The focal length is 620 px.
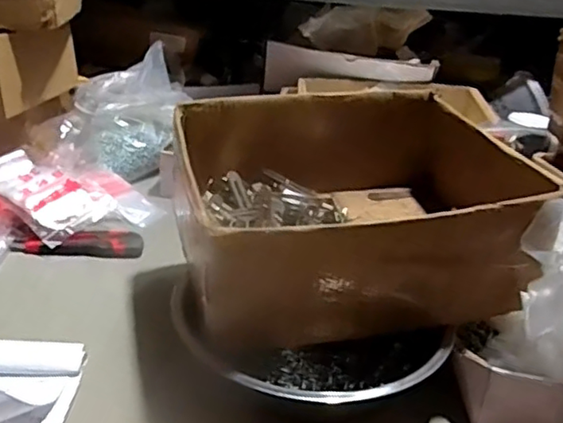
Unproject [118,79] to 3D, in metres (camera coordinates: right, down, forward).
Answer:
(-0.249, -0.202, 0.946)

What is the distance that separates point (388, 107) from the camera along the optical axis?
2.278ft

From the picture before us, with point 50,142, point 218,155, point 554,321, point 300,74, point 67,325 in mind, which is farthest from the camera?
point 300,74

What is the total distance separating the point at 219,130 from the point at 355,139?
0.16 meters

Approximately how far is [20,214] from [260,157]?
0.29 metres

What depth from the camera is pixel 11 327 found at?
59.2cm

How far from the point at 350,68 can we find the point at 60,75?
1.444 feet

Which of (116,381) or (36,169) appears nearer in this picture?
(116,381)

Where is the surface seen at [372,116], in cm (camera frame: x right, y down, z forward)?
(10.2, -10.6, 69.8)

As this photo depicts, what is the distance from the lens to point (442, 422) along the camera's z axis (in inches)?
20.65

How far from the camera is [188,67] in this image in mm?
1111

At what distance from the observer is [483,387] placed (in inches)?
19.62

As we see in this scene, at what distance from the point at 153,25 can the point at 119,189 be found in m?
0.35

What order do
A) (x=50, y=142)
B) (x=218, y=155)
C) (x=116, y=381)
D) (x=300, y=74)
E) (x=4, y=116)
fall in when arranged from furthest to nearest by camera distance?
(x=300, y=74) > (x=50, y=142) > (x=4, y=116) > (x=218, y=155) > (x=116, y=381)

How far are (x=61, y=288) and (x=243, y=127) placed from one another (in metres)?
0.26

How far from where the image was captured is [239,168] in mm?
684

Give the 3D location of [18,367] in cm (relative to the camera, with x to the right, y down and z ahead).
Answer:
(-23.2, 13.8, 53.6)

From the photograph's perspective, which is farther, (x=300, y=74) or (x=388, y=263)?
(x=300, y=74)

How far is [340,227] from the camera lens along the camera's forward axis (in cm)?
45.2

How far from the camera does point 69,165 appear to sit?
851 millimetres

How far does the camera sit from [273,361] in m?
0.55

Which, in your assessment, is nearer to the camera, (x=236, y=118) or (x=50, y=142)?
(x=236, y=118)

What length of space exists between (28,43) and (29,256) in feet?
0.87
